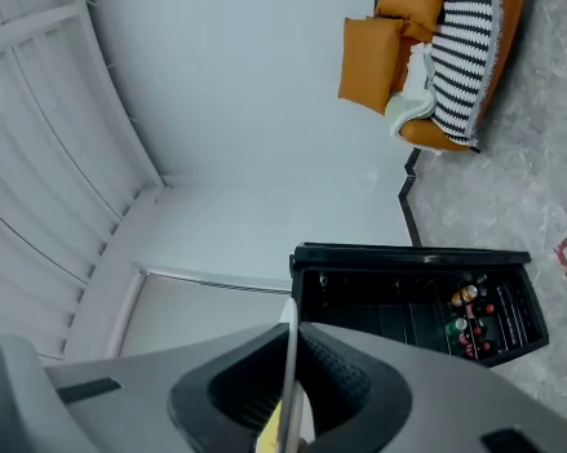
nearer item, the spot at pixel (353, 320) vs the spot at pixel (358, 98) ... The spot at pixel (353, 320)
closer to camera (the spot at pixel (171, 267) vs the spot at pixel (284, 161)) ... The spot at pixel (171, 267)
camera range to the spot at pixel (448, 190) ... 43.9 inches
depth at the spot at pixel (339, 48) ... 39.4 inches
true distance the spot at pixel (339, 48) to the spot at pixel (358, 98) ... 15.3 inches
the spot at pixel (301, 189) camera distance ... 75.9 inches
